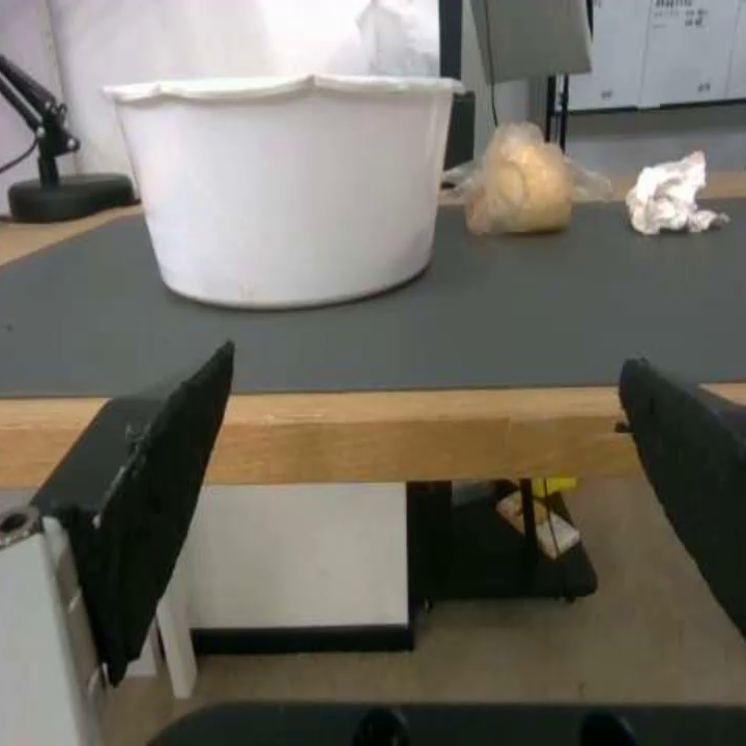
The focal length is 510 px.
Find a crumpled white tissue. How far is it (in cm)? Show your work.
Location: (671, 195)
Opposite edges: (626, 214), (701, 191)
Apparent size = sqrt((701 - 626)^2 + (214 - 191)^2) = 78 px
Real size ≈ 6.7 cm
Distance from the camera = focal length * real size / apparent size = 510 * 6.7 / 78 = 43.8 cm
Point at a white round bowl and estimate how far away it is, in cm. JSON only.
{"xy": [289, 187], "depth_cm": 26.7}
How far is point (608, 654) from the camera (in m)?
1.094
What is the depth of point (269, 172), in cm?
26.3
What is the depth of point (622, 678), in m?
1.050
